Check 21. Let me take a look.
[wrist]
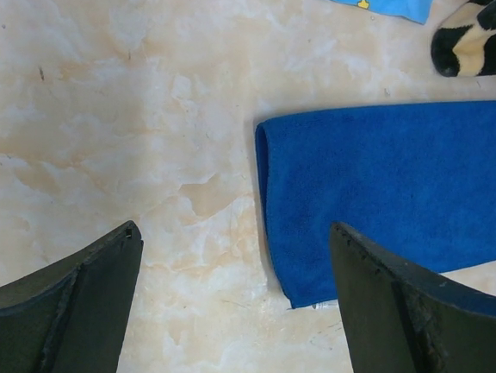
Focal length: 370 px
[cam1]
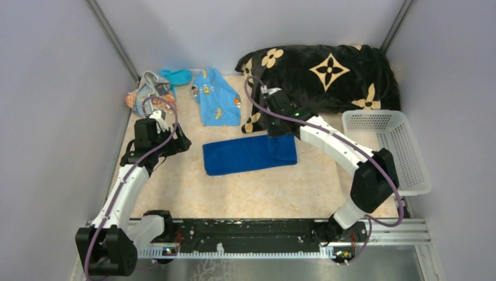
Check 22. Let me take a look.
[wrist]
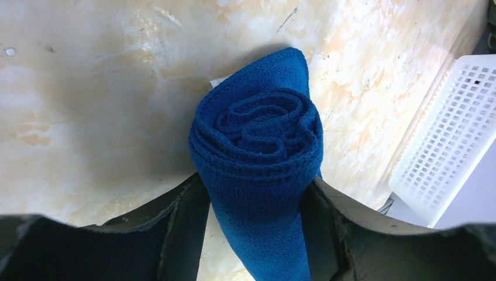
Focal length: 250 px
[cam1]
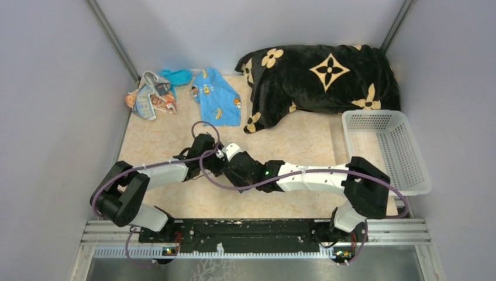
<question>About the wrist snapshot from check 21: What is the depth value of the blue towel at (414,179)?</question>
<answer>327 millimeters</answer>
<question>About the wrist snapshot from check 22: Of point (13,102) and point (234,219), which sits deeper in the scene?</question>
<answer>point (234,219)</answer>
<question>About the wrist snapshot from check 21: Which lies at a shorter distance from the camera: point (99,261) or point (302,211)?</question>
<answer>point (99,261)</answer>
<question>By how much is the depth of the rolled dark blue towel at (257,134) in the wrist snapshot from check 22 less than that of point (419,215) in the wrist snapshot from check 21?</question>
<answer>211 millimeters</answer>
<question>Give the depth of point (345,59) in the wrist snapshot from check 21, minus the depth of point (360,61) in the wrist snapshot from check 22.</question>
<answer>84 millimeters</answer>
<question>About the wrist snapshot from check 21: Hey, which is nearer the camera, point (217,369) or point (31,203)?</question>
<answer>point (31,203)</answer>
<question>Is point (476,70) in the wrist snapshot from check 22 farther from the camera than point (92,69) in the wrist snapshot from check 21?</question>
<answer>yes</answer>
